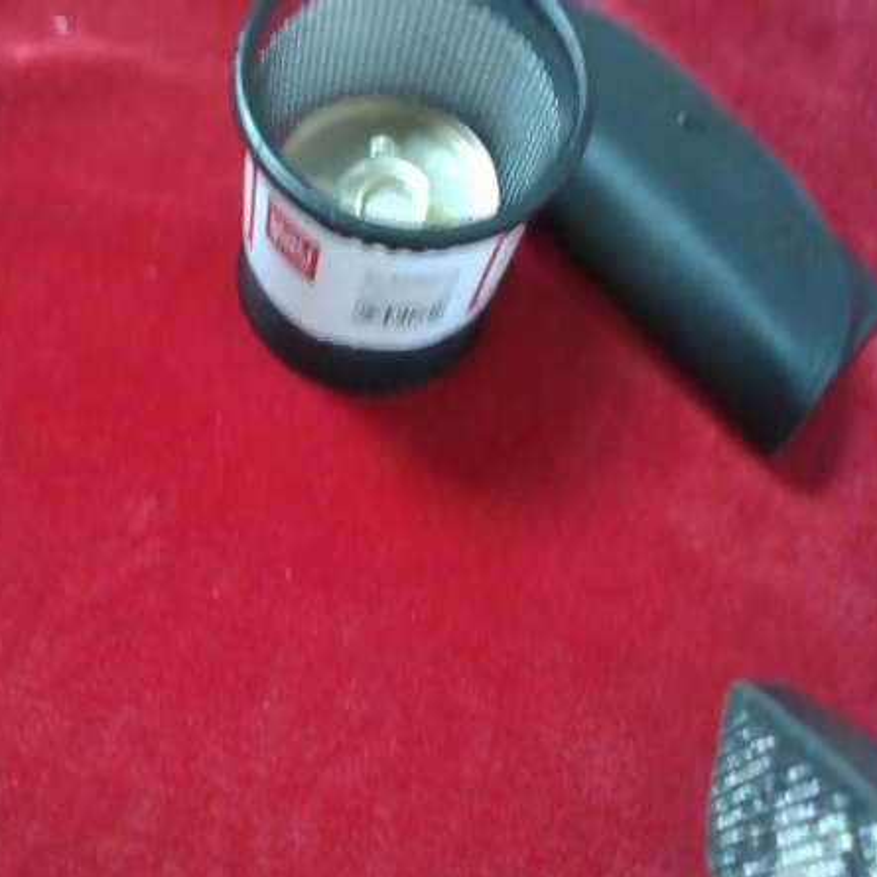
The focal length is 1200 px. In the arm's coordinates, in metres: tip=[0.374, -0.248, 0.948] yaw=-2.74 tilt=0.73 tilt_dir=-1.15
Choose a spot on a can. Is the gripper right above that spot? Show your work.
Can: at (403, 156)
Spot straight below the gripper: (264, 851)
Error right in the picture ≈ 0.040 m
Error up in the picture ≈ 0.191 m
Picture right, in the arm's axes = (cos(yaw), sin(yaw)) = (cos(-2.74), sin(-2.74)) = (-0.920, -0.391)
Picture up, in the arm's axes = (-sin(yaw), cos(yaw)) = (0.391, -0.920)
Move = error right · picture right + error up · picture up = 0.040 · (-0.920, -0.391) + 0.191 · (0.391, -0.920) = (0.038, -0.191) m
New position = tip + move = (0.374, -0.248) + (0.038, -0.191) = (0.412, -0.439) m
Distance to move = √(0.038² + (-0.191)²) = 0.195 m
Lined up (within 0.02 m)? 0.195 ≥ 0.02, so no
